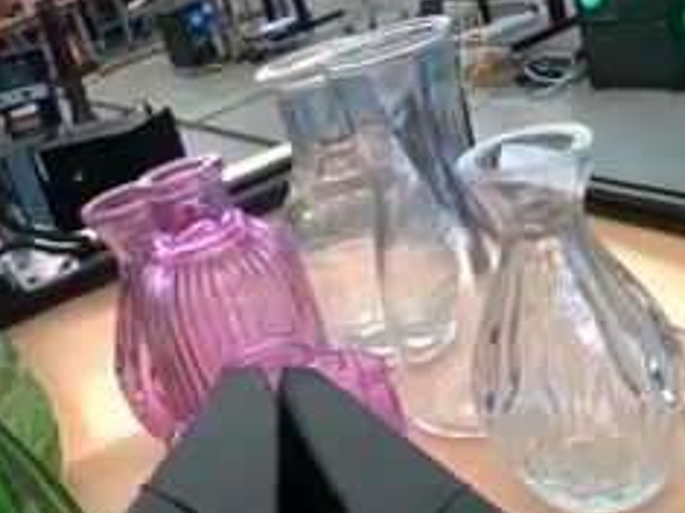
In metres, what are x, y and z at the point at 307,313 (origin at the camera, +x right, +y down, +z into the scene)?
(-0.013, 0.019, 0.319)

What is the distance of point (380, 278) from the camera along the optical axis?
402 mm

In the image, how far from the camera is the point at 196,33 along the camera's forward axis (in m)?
4.161

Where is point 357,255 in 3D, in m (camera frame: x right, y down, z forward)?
(0.004, -0.001, 0.403)

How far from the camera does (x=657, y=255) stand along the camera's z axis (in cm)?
54.8

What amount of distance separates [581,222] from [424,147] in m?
0.085

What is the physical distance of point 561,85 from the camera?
12.569 ft

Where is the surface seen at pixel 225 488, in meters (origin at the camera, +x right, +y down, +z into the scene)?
(-0.009, 0.018, 0.075)

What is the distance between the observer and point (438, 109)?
356 millimetres

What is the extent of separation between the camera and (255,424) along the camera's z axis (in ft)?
0.292

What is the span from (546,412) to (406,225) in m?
0.101

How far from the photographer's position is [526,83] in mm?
4020

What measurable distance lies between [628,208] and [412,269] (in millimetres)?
251

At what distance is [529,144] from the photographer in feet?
0.986

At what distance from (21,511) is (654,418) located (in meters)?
0.197

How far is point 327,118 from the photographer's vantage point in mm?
391
